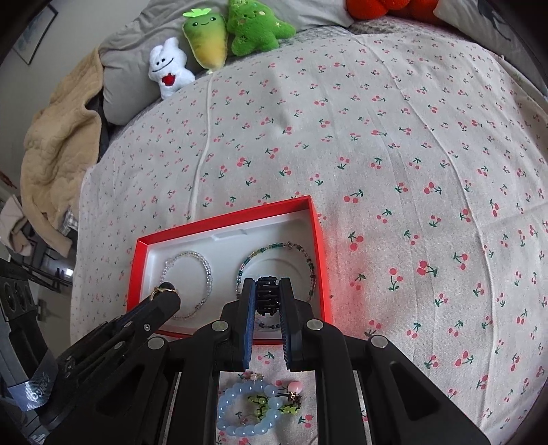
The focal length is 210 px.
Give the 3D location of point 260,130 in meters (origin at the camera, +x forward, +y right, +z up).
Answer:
(0.256, -0.011, 0.133)

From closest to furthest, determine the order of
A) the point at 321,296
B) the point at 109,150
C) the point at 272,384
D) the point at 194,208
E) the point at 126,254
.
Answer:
the point at 321,296
the point at 272,384
the point at 194,208
the point at 126,254
the point at 109,150

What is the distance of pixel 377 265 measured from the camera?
149mm

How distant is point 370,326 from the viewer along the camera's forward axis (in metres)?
0.13

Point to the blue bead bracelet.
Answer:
(240, 416)

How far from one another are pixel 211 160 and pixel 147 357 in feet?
0.85

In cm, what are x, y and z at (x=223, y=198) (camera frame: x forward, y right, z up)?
(23.8, -5.2, 3.9)

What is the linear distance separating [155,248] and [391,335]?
0.23 metres

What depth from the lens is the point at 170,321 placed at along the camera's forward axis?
0.534ft

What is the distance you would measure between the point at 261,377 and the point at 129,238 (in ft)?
0.94

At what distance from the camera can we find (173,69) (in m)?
0.40

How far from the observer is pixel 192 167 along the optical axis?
11.07 inches

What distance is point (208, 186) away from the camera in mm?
253

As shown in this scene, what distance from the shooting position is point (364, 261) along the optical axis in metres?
0.15

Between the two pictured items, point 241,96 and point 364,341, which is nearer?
point 364,341

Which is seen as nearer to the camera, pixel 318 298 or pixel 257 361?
pixel 318 298

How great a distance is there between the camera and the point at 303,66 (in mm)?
252

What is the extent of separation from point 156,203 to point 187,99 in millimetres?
220
